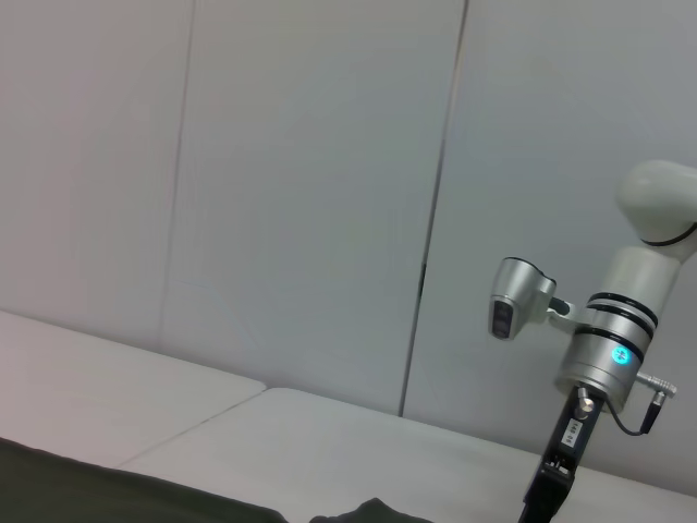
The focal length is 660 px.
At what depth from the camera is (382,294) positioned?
33.88 inches

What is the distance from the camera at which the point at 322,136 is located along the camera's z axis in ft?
2.855

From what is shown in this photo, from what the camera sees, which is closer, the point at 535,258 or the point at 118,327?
the point at 535,258

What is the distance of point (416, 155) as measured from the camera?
0.833 meters

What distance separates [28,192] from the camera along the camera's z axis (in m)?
1.021

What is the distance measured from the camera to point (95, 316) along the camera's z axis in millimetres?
1007

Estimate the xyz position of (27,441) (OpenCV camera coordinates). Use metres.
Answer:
(-0.293, 0.165, 0.628)

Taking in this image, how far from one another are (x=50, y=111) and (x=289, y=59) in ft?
1.262

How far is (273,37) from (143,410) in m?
0.500

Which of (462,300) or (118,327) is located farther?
(118,327)

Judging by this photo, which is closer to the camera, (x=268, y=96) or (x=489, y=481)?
(x=489, y=481)

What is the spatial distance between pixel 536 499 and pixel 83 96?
32.57 inches

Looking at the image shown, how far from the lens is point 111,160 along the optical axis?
0.973 metres

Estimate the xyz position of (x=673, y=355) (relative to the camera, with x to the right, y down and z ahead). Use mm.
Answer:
(377, 102, 760)

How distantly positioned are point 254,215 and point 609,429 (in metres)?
0.522

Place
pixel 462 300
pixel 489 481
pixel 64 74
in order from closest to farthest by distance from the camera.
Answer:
1. pixel 489 481
2. pixel 462 300
3. pixel 64 74

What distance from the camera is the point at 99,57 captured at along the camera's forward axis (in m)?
0.963

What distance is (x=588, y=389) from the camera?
0.506 meters

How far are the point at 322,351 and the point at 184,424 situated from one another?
0.228 m

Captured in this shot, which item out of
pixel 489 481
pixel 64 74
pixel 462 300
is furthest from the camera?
pixel 64 74

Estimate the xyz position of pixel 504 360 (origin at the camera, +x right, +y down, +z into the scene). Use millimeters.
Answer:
(201, 116, 818)

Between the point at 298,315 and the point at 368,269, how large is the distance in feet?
0.388

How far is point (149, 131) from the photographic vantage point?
0.950 m
